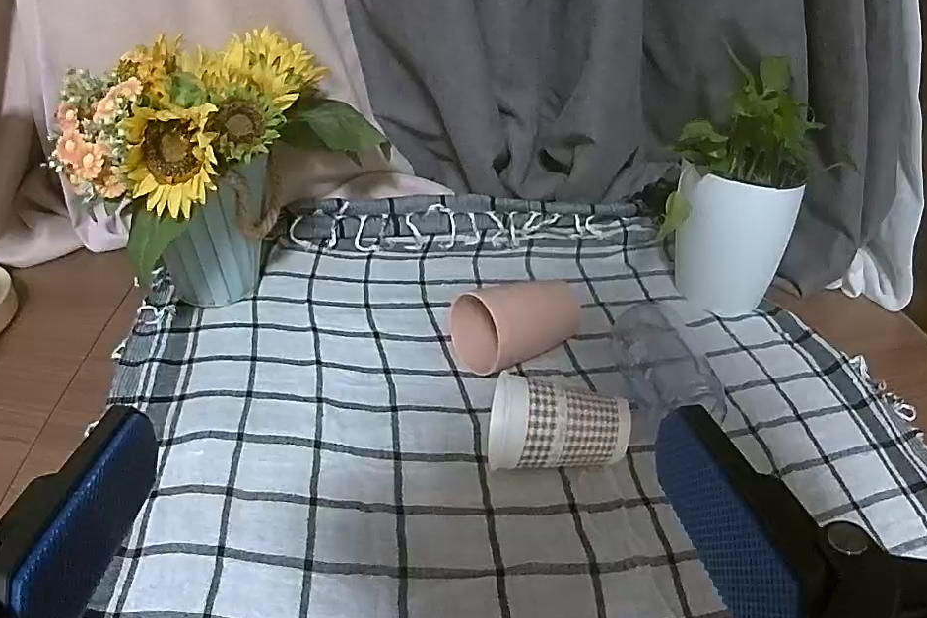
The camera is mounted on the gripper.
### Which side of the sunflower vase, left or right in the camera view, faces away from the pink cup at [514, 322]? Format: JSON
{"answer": "left"}

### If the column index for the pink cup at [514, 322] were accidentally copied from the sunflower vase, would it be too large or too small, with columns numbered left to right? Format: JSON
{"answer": "too small"}

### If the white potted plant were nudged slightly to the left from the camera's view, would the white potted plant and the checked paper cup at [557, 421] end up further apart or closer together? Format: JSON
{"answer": "closer together"}

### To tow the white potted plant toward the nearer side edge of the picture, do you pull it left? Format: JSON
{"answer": "no"}

